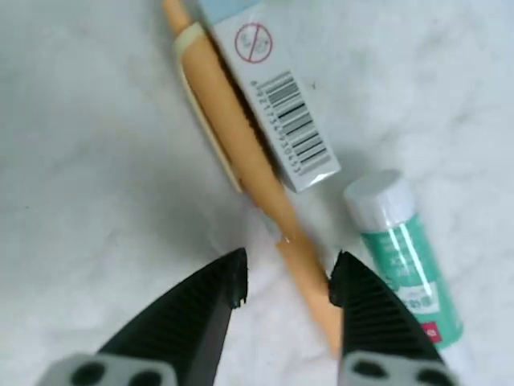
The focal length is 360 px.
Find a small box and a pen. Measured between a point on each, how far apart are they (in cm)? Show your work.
Small box: at (277, 100), depth ≈ 12.0 cm
Pen: at (242, 153), depth ≈ 12.7 cm
Difference across the image ≈ 2.1 cm
Depth difference = 12.7 − 12.0 = 0.7 cm
Straight-line distance = √(difference across the image² + depth difference²) = √(2.1² + 0.7²) = 2.2 cm
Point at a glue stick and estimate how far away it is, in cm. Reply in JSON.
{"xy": [401, 250], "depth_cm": 12.9}
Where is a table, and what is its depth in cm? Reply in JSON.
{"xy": [81, 161], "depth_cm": 12.9}
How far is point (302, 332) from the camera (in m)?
0.160
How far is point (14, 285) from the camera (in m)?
0.135
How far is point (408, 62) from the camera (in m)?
0.138
